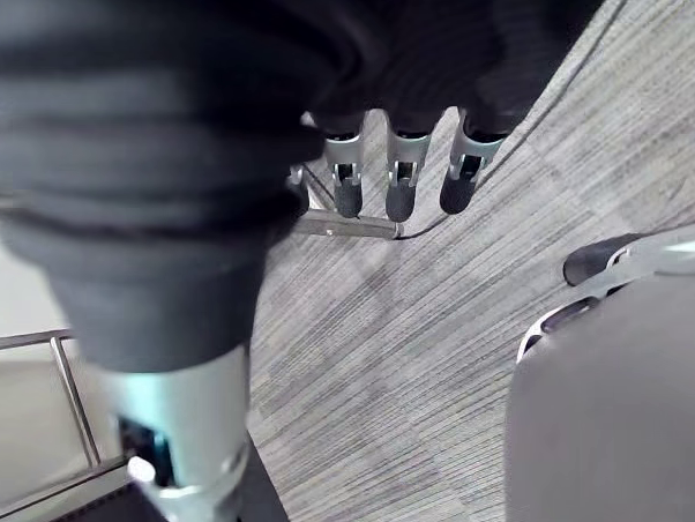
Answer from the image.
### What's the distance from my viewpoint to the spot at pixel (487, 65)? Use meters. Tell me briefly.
Depth: 0.081 meters.

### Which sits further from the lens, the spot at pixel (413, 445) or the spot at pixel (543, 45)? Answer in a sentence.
The spot at pixel (413, 445) lies farther out.

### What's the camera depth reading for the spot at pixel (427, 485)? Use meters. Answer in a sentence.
The camera is 0.623 meters from the spot at pixel (427, 485).

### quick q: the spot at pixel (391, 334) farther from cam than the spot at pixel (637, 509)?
yes

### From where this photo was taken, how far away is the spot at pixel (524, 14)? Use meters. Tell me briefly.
Close to 0.068 meters.

